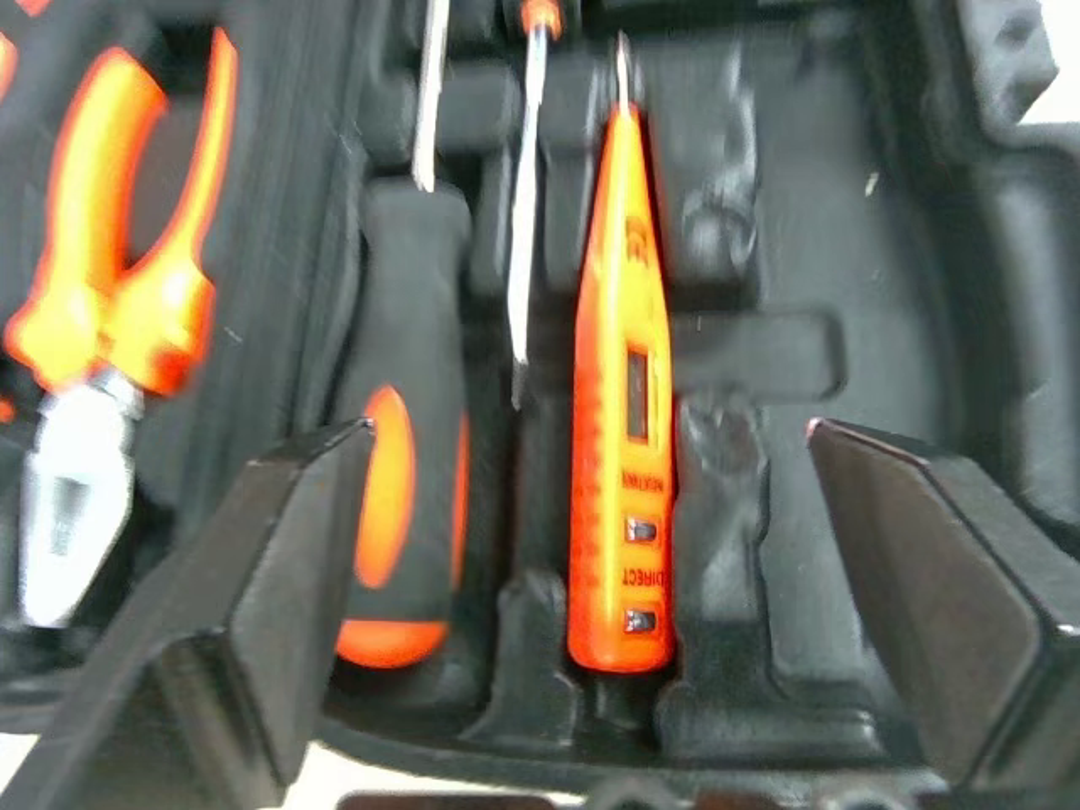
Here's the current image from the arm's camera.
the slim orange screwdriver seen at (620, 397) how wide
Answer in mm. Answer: Probably around 20 millimetres.
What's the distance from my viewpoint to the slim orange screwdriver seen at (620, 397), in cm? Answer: Approximately 12.5 centimetres.
